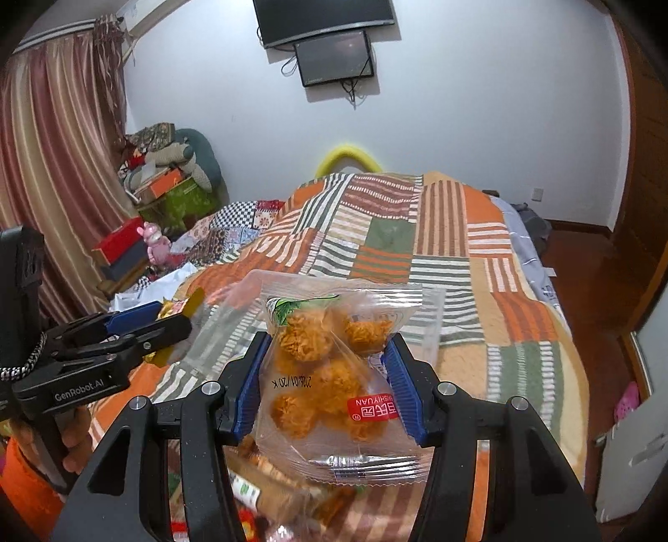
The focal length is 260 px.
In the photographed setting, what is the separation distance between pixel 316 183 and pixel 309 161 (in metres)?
0.824

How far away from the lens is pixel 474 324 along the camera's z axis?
0.287 m

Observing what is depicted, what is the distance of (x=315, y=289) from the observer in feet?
0.993

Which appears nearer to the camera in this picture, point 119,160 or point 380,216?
point 380,216

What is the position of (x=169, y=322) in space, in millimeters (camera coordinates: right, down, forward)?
(-103, 30, 145)

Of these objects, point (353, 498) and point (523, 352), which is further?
point (523, 352)

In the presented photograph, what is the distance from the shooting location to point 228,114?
1348 millimetres

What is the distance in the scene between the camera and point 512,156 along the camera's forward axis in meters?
1.124

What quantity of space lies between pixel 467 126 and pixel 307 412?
1575 mm

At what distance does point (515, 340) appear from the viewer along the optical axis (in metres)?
0.232

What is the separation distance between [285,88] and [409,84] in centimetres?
69.9

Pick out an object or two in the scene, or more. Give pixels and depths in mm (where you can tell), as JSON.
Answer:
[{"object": "screen", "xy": [334, 58], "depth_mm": 978}, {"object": "curtain", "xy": [50, 167]}, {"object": "clear plastic bin", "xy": [234, 313]}]

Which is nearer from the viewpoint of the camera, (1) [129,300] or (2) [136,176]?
(1) [129,300]

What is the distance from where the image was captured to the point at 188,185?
1440mm

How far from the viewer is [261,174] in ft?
5.265

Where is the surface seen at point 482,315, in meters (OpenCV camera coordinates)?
(0.212, 0.053, 0.305)

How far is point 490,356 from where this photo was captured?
0.754ft

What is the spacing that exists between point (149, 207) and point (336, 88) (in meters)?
1.353
